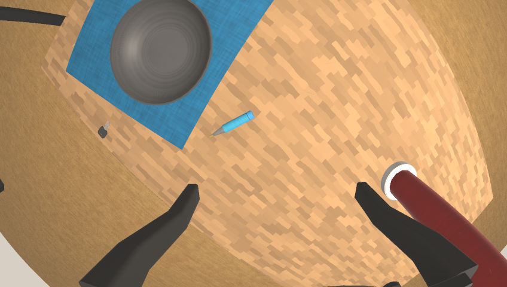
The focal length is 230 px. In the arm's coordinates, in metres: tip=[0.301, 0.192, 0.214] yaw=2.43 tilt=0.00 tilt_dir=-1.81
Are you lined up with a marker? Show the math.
Marker: at (234, 123)
Where the gripper would land: (265, 106)
Gap right in the image ≈ -0.056 m
Gap up in the image ≈ -0.027 m
Image right, in the arm's axes = (cos(yaw), sin(yaw)) = (cos(2.43), sin(2.43)) = (-0.757, 0.653)
Image up, in the arm's axes = (-sin(yaw), cos(yaw)) = (-0.653, -0.757)
Move = gap right × image right + gap up × image up = -0.056 × (-0.757, 0.653) + (-0.027) × (-0.653, -0.757) = (0.060, -0.016) m
Goal = tip + move = (0.301, 0.192) + (0.060, -0.016) = (0.361, 0.176) m
Distance to move = √(0.060² + (-0.016)²) = 0.062 m
Lined up (within 0.02 m)? 0.062 ≥ 0.02, so no
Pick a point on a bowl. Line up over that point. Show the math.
Bowl: at (161, 50)
Where the gripper would land: (265, 106)
Gap right in the image ≈ -0.193 m
Gap up in the image ≈ 0.114 m
Image right, in the arm's axes = (cos(yaw), sin(yaw)) = (cos(2.43), sin(2.43)) = (-0.757, 0.653)
Image up, in the arm's axes = (-sin(yaw), cos(yaw)) = (-0.653, -0.757)
Move = gap right × image right + gap up × image up = -0.193 × (-0.757, 0.653) + 0.114 × (-0.653, -0.757) = (0.072, -0.212) m
Goal = tip + move = (0.301, 0.192) + (0.072, -0.212) = (0.373, -0.020) m
Distance to move = √(0.072² + (-0.212)²) = 0.224 m
Lined up before the move (within 0.02 m)? 0.224 ≥ 0.02, so no
